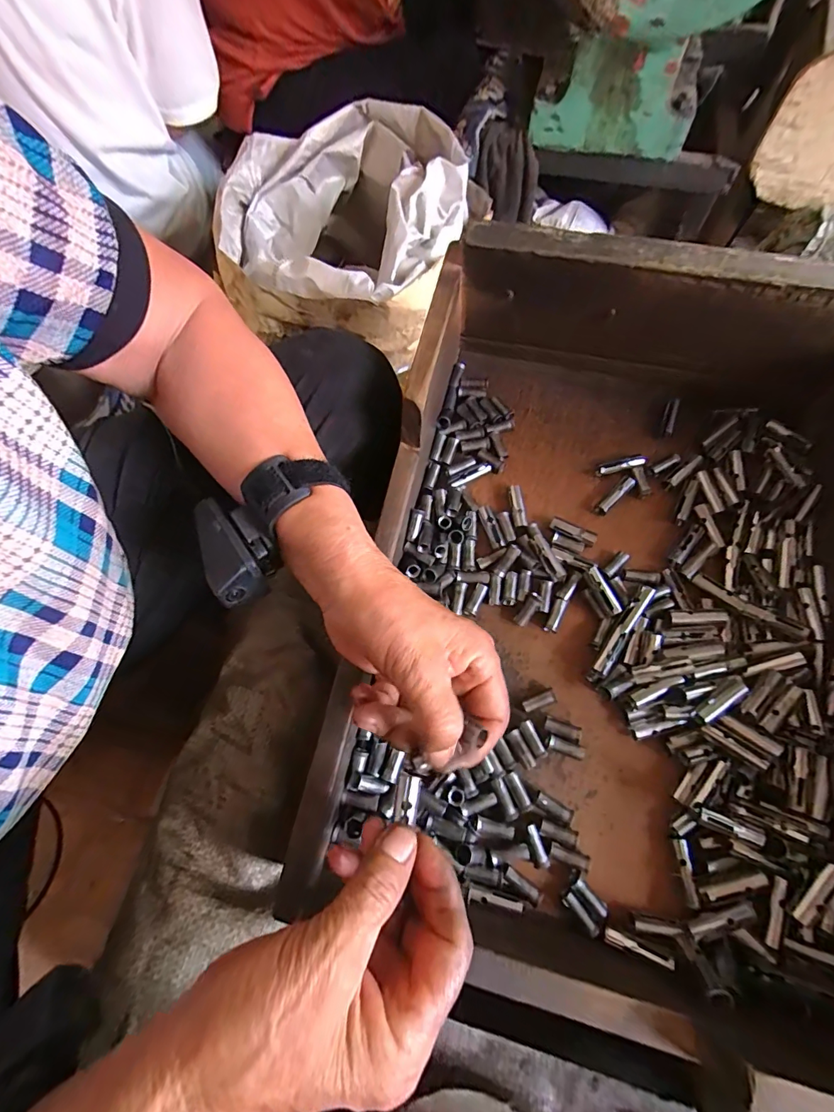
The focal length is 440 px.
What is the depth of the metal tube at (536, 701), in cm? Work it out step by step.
Opposite edges: (522, 710), (555, 694)
Physical size ≈ 2.6 cm
Apparent size = √((555 - 522)² + (710 - 694)²) = 37 px
Distance from the camera = focal length · physical size / apparent size = 440 · 2.6 / 37 = 30.9 cm
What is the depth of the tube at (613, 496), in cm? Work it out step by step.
Opposite edges: (597, 514), (633, 477)
Physical size ≈ 4.3 cm
Apparent size = √((633 - 597)² + (514 - 477)²) = 52 px
Distance from the camera = focal length · physical size / apparent size = 440 · 4.3 / 52 = 36.4 cm
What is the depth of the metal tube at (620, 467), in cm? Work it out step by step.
Opposite edges: (594, 472), (647, 457)
Physical size ≈ 4.6 cm
Apparent size = √((647 - 594)² + (472 - 457)²) = 55 px
Distance from the camera = focal length · physical size / apparent size = 440 · 4.6 / 55 = 36.8 cm
